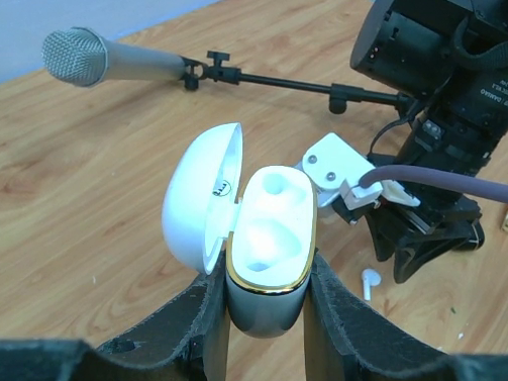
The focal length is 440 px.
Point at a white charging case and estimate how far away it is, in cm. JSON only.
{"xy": [267, 223], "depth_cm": 11.9}
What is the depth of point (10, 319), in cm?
35.2
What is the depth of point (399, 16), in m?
0.262
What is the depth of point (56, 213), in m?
0.420
